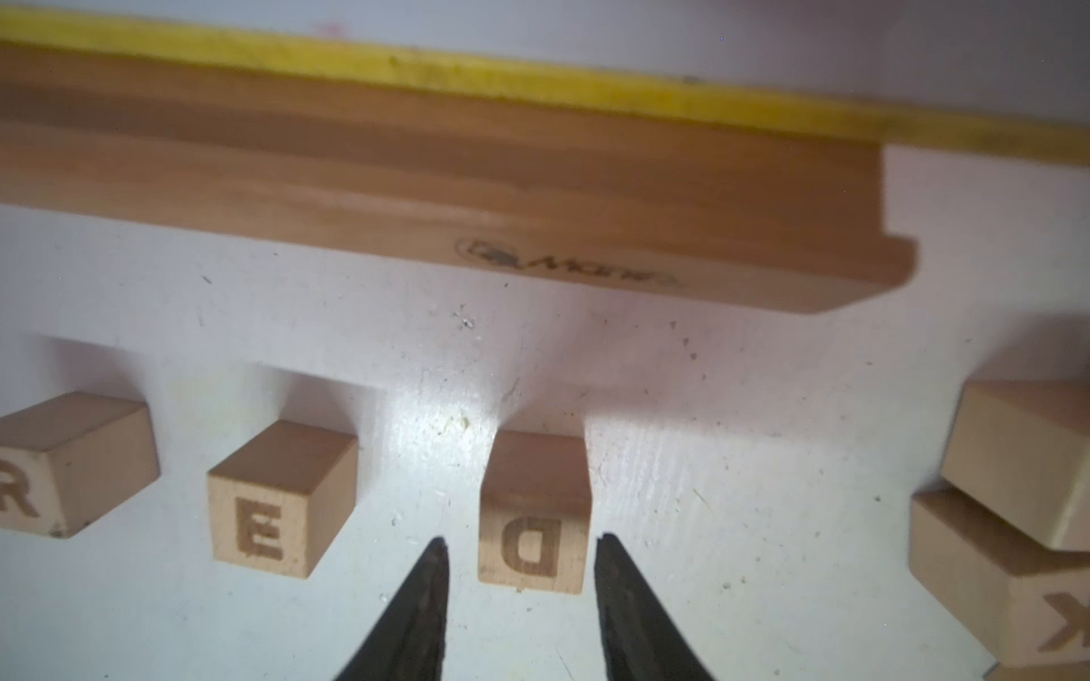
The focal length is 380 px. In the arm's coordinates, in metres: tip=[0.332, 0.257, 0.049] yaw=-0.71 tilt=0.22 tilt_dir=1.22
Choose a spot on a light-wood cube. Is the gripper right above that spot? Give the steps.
Light-wood cube: at (281, 488)
Spot straight below the gripper: (531, 554)
Offset right in the picture ≈ -0.071 m
Offset up in the picture ≈ 0.007 m
Picture right, in the arm's axes = (cos(yaw), sin(yaw)) = (cos(-0.71), sin(-0.71)) = (0.758, -0.652)
Picture up, in the arm's axes = (-sin(yaw), cos(yaw)) = (0.652, 0.758)
Move = offset right × picture right + offset up × picture up = -0.071 × (0.758, -0.652) + 0.007 × (0.652, 0.758) = (-0.049, 0.052) m
Goal = tip + move = (0.332, 0.257) + (-0.049, 0.052) = (0.283, 0.309) m
Length of the move = √((-0.049)² + 0.052²) = 0.071 m
Lined up (within 0.02 m)? 0.071 ≥ 0.02, so no
